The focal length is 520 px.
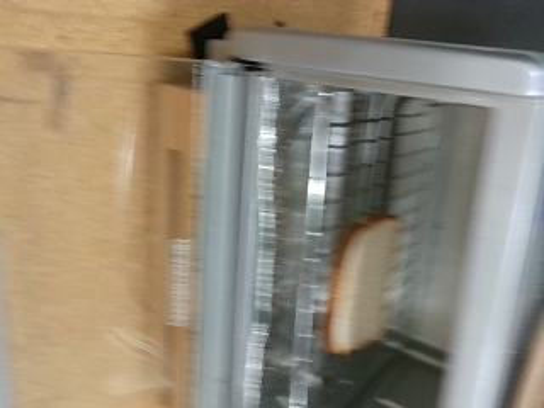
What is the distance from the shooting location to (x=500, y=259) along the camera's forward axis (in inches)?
11.28

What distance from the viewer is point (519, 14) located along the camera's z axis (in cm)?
57.2

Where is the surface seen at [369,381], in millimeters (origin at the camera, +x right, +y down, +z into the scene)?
(84, 169, 490)

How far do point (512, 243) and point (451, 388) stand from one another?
98 mm

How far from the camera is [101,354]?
0.383 m

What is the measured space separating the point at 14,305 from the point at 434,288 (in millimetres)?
383

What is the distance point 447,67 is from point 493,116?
0.035 metres

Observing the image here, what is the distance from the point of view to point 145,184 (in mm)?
380

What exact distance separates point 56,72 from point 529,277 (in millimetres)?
311

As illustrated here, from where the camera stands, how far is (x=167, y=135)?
36.8 cm

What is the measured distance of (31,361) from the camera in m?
0.336

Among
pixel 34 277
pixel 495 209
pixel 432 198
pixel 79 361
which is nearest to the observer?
pixel 495 209

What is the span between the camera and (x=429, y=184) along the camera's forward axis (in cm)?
51.3

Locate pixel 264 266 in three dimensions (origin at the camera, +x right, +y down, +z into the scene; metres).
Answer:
(-0.011, 0.045, 0.367)

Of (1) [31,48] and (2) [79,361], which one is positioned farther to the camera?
(2) [79,361]

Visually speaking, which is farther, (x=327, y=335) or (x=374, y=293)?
(x=374, y=293)

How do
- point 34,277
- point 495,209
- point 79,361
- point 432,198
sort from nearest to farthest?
point 495,209 → point 34,277 → point 79,361 → point 432,198

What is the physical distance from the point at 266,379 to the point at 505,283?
200 millimetres

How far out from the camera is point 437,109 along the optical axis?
1.624 ft

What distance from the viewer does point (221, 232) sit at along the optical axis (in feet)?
1.161

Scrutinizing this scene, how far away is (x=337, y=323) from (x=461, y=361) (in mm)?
82

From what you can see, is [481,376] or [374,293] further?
[374,293]

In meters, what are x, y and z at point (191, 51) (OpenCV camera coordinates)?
(-0.066, -0.111, 0.387)
